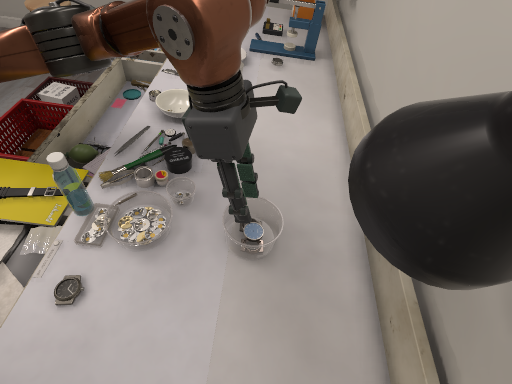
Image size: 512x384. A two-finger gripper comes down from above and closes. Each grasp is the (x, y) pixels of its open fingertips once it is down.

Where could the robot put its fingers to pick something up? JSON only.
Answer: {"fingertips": [[250, 242], [253, 264]]}

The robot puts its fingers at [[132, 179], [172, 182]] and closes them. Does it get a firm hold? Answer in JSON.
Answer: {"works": true}

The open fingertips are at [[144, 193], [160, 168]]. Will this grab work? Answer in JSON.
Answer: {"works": true}

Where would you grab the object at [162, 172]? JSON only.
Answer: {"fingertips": [[147, 191], [156, 170]]}

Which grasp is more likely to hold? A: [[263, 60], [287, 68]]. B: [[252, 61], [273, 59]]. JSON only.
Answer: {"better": "A", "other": "misses"}

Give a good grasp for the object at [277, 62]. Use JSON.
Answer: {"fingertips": [[267, 64], [287, 63]]}

